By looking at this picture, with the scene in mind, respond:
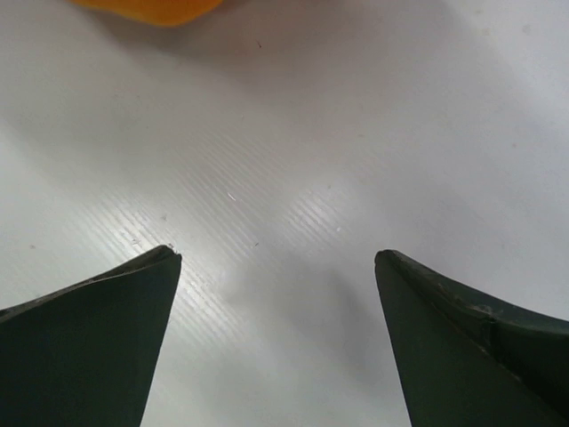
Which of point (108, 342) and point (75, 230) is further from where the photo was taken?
point (75, 230)

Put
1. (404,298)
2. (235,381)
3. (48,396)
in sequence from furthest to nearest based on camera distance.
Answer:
(235,381) → (404,298) → (48,396)

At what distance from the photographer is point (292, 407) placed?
24.5 cm

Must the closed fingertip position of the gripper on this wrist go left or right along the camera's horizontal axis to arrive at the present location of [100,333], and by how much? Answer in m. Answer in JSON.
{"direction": "left", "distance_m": 0.042}

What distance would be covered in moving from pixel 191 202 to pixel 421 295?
19.4 cm

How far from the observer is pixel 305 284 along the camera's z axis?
9.95 inches

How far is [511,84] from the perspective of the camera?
26.3 centimetres

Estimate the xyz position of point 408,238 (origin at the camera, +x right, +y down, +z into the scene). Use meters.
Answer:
(0.092, 0.020, 0.254)

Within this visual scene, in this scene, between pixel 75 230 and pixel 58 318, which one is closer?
pixel 58 318

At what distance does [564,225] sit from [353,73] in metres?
0.19

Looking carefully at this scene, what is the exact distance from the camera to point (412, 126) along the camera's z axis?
0.856 feet

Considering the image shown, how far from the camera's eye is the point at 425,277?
0.345ft

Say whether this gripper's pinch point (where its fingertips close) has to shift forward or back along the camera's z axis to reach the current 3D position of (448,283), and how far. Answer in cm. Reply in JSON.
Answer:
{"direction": "back", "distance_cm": 4.9}

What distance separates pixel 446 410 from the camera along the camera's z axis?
0.292 feet

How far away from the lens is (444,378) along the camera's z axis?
0.09 meters

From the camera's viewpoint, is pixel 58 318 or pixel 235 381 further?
pixel 235 381

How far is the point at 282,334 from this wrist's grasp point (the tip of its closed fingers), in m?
0.12

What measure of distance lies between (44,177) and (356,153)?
237mm

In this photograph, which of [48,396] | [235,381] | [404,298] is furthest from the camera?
[235,381]

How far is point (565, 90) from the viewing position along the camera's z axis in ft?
0.86

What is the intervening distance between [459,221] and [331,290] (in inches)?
4.21

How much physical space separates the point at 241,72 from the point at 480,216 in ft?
0.69

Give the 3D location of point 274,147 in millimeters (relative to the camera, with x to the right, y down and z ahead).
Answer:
(-6, -48, 263)

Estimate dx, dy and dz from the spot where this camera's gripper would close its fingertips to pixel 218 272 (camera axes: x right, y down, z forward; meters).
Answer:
(-0.044, 0.026, 0.105)

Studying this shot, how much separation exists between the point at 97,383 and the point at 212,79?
0.770 ft

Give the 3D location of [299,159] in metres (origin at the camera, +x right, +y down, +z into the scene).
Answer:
(0.013, -0.038, 0.261)

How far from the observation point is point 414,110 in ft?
0.86
